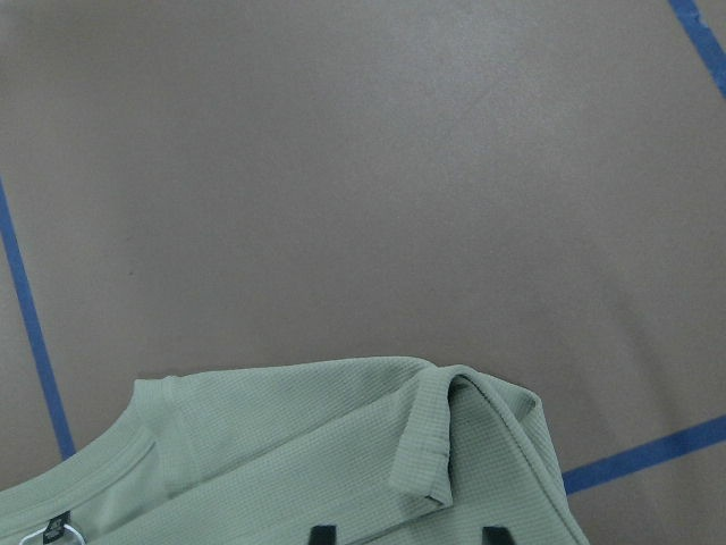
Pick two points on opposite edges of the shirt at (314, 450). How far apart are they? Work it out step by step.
Real size ≈ 25.8 cm
Endpoints: (79, 450), (554, 450)
Apparent size = 554 - 79 = 475 px
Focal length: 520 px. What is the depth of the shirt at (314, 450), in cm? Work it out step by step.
Depth = focal length · real size / apparent size = 520 · 25.8 / 475 = 28.2 cm
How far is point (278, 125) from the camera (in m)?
0.298
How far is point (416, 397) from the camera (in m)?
0.252
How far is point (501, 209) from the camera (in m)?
0.264
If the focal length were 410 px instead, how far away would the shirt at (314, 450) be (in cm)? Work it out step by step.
Depth = focal length · real size / apparent size = 410 · 25.8 / 475 = 22.3 cm
